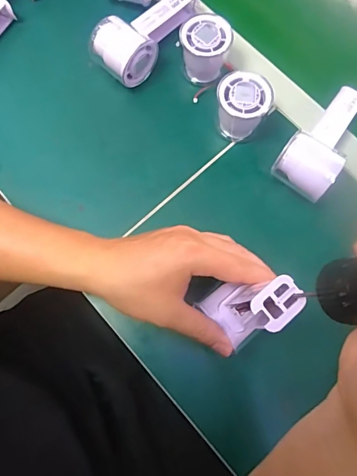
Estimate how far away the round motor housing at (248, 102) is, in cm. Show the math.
Edge pixels: (240, 71), (240, 141)
True span ≈ 7.7 cm
Span in pixels = 141 − 71 = 70 px
Focal length ≈ 410 px
Distance from the camera = focal length × true span ÷ span in pixels = 410 × 7.7 ÷ 70 = 45.1 cm
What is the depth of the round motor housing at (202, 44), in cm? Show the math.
Edge pixels: (205, 13), (205, 84)
True span ≈ 8.2 cm
Span in pixels = 84 − 13 = 71 px
Distance from the camera = focal length × true span ÷ span in pixels = 410 × 8.2 ÷ 71 = 47.4 cm
